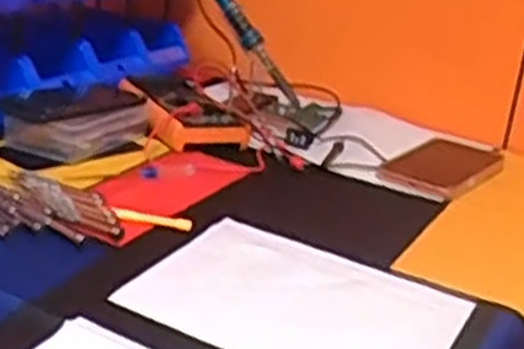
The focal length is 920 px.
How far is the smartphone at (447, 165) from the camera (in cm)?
95.1
